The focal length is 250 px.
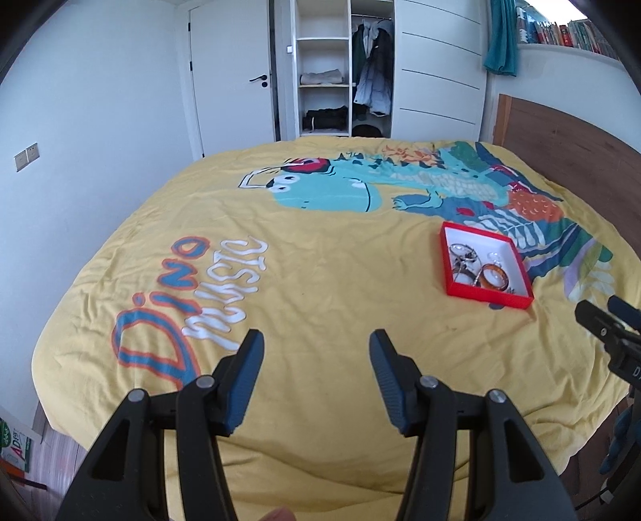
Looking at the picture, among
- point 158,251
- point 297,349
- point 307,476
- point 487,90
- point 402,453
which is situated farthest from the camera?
point 487,90

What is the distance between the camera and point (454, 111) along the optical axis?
1.297m

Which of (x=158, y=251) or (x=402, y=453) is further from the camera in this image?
(x=158, y=251)

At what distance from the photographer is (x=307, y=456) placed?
0.226m

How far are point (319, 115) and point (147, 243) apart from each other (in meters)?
1.538

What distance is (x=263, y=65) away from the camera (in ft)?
4.733

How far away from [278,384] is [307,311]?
0.441 feet

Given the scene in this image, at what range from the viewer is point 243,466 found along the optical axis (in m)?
0.196

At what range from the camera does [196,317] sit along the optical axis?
0.368 meters

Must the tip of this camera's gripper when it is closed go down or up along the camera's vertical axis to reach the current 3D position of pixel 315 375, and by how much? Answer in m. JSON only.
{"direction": "down", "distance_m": 0.106}

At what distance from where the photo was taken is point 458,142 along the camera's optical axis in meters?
1.050

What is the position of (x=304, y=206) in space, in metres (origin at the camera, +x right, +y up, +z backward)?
(-0.034, 0.170, -0.650)

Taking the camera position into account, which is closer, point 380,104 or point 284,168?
point 284,168

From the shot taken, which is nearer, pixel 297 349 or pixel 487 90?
pixel 297 349

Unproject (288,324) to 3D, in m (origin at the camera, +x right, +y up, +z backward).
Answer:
(-0.045, -0.085, -0.376)

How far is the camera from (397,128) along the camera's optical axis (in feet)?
4.731

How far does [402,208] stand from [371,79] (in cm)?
129.7

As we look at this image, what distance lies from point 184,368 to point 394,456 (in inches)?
12.16

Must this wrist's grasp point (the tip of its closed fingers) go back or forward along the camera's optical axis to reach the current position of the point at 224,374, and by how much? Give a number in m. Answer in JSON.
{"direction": "back", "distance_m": 0.047}

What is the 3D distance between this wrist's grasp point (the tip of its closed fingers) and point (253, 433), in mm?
214

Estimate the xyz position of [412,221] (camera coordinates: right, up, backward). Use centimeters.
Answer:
(24.3, 12.3, -58.7)

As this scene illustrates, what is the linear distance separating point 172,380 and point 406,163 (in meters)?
1.077

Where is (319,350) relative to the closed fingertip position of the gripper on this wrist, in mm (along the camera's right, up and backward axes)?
(4, -81, -209)

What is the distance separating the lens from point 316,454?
0.748ft

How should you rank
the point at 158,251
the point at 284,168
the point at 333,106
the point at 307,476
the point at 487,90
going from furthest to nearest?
the point at 333,106 → the point at 487,90 → the point at 284,168 → the point at 158,251 → the point at 307,476

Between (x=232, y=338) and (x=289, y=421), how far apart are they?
154mm

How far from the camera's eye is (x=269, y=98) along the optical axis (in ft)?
5.401
